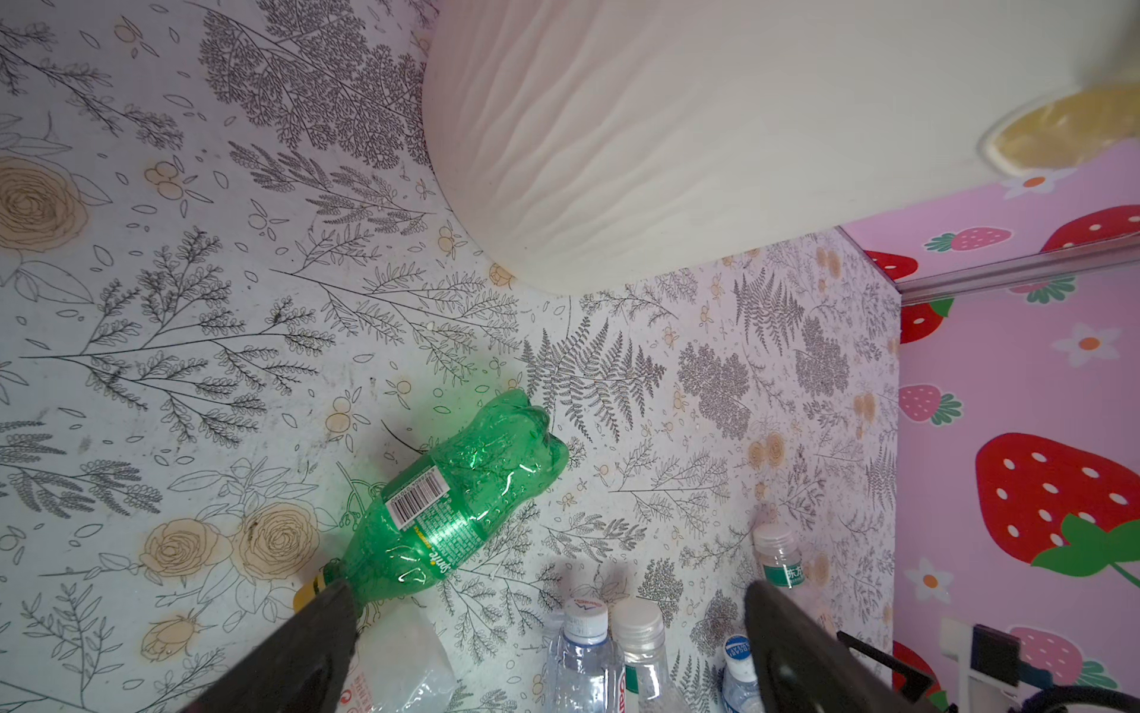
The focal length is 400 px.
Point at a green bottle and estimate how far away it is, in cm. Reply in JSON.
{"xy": [456, 499], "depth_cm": 21.4}
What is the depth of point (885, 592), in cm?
63.3
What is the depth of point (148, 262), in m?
0.200
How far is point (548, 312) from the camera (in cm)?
32.4
